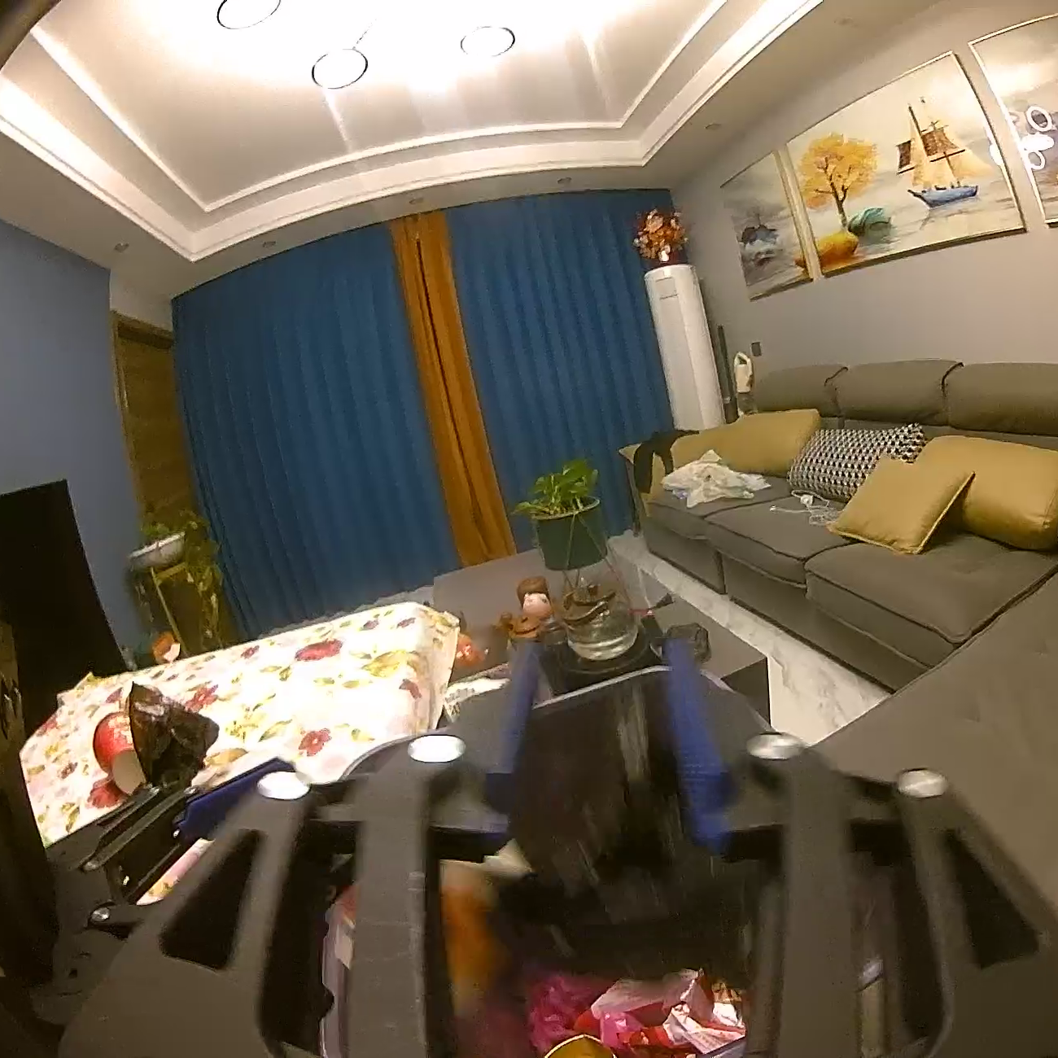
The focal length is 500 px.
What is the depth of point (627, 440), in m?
3.30
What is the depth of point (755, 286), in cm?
265.3
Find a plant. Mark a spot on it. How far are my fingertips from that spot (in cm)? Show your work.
Where the fingertips would meet: at (604, 672), depth ≈ 12.9 cm
Plant: at (560, 494), depth ≈ 136.9 cm
Forward = object depth − fingertip depth = 136.9 − 12.9 = 124.0 cm
Right of the fingertips ≈ -10.9 cm
Down from the fingertips ≈ -14.3 cm
Distance = √(forward² + right² + down²) = √(124.0² + (-10.9)² + (-14.3)²) = 125.3 cm
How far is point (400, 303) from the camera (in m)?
2.73
